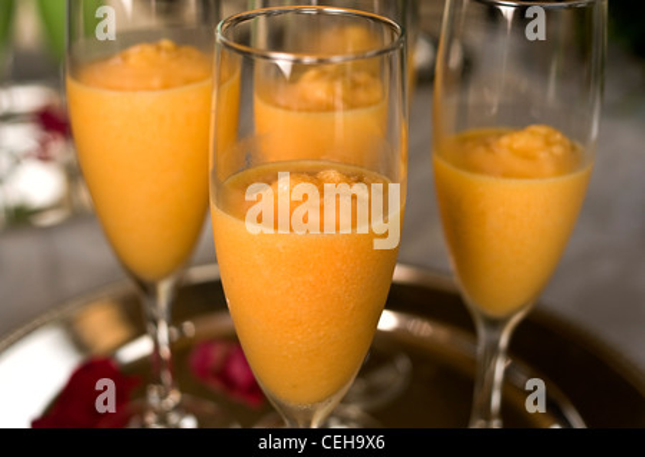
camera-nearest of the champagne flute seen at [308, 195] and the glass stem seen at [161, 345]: The champagne flute
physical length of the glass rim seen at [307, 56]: 55 mm
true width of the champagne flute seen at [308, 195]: 55 mm
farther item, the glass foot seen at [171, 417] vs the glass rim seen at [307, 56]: The glass foot
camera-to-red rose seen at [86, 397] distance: 477 mm
